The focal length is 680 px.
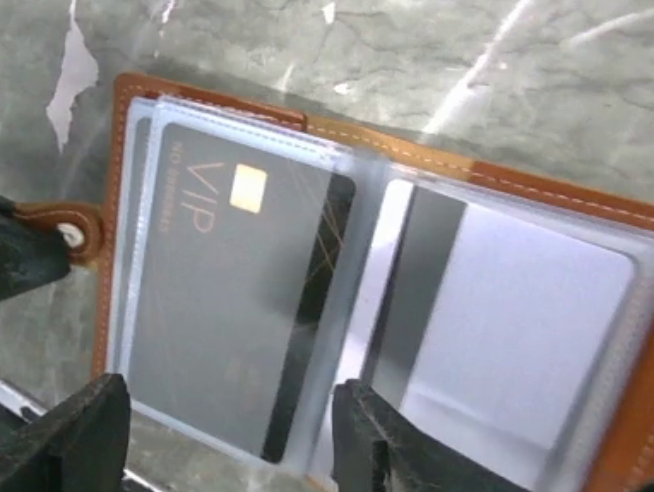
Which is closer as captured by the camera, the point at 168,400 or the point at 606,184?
the point at 606,184

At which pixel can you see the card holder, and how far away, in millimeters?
[517, 312], 152 millimeters

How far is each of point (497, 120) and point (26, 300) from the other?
0.179 metres

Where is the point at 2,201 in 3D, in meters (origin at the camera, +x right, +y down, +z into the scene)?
(-0.094, -0.013, 0.188)

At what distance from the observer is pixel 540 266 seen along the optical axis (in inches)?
5.83

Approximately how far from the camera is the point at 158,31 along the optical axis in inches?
7.47

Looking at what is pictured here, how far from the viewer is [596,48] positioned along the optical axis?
145 mm

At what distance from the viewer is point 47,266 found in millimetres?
191

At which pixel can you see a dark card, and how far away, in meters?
(218, 287), 0.179 meters

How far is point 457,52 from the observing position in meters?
0.156

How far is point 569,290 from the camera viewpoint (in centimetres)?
14.7

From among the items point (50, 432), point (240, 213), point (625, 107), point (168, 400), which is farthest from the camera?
point (168, 400)

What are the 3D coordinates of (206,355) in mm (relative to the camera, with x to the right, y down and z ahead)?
(-34, 31, 185)

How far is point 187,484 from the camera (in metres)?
0.224

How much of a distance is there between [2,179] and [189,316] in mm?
101

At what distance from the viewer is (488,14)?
15.2cm

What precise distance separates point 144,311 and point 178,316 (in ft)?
0.039

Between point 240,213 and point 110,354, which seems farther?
point 110,354

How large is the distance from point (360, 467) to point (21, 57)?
0.588ft
